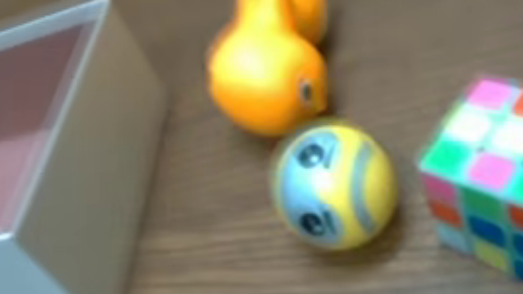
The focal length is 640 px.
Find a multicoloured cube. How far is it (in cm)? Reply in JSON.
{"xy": [518, 159], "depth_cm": 24.2}
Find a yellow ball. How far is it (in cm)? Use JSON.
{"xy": [335, 189], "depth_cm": 27.7}
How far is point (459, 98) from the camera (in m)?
0.354
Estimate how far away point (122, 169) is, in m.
0.375
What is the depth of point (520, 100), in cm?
26.2
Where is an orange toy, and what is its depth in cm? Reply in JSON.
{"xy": [265, 61], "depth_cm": 35.6}
